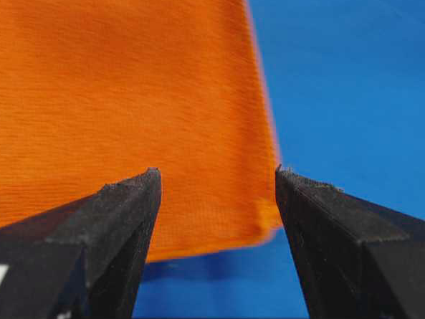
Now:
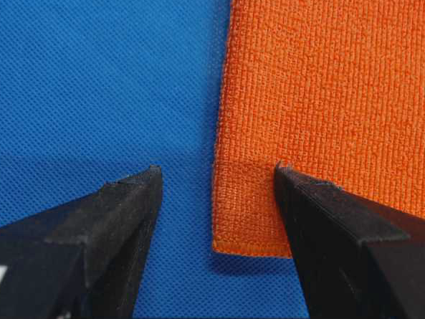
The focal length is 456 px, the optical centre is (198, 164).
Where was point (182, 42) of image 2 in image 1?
out of view
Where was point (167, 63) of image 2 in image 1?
out of view
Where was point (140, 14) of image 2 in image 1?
out of view
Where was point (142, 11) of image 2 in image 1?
out of view
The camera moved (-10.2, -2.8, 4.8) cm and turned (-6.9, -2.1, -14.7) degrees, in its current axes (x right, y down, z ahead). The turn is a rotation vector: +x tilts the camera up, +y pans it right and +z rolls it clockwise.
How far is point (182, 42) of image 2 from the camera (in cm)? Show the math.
Match in image 1: out of view, so can't triangulate
Estimated depth ≈ 16.3 cm
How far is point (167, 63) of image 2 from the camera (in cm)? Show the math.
Match in image 1: out of view, so can't triangulate
Estimated depth ≈ 16.2 cm
